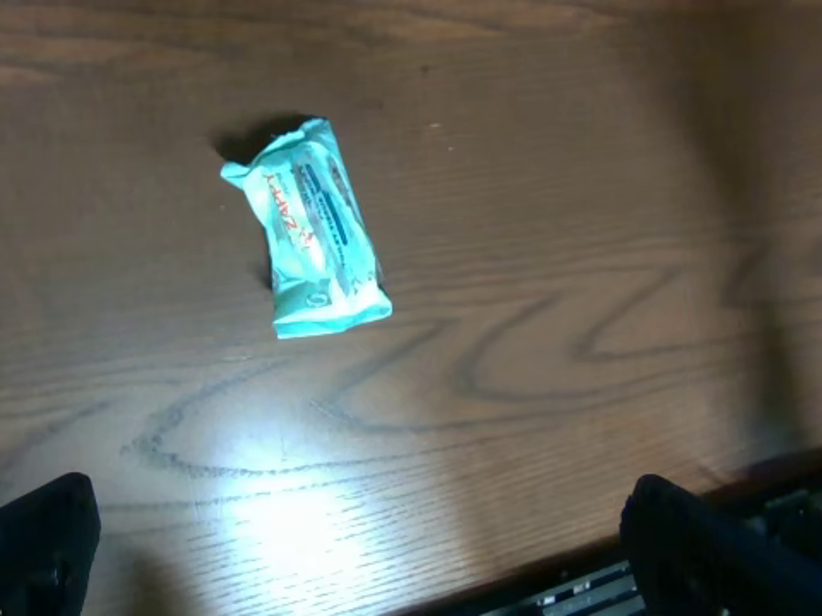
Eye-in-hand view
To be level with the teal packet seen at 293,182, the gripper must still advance 9 in.
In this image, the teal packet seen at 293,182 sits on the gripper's left.
